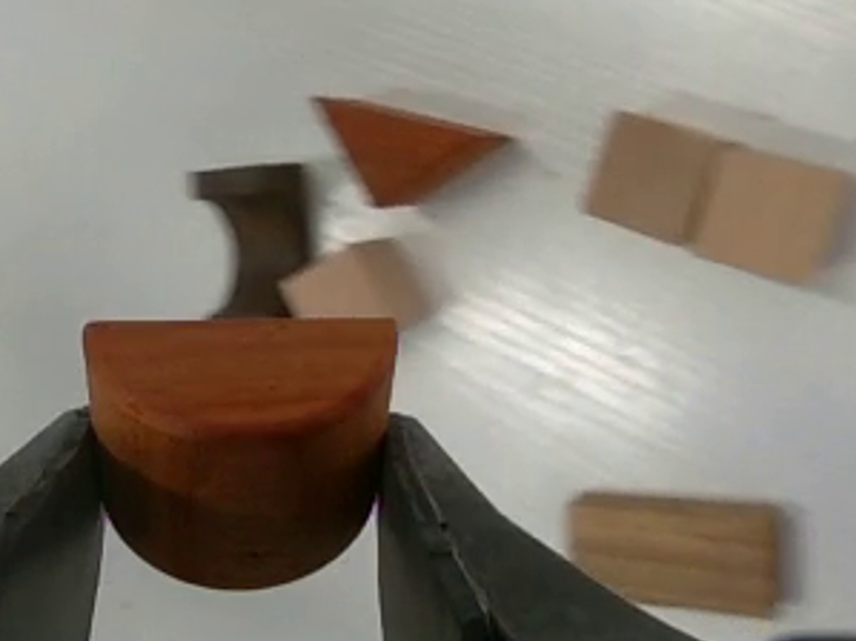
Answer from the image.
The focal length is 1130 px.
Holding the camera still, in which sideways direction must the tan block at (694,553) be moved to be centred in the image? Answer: left
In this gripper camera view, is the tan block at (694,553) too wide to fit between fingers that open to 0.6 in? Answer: yes
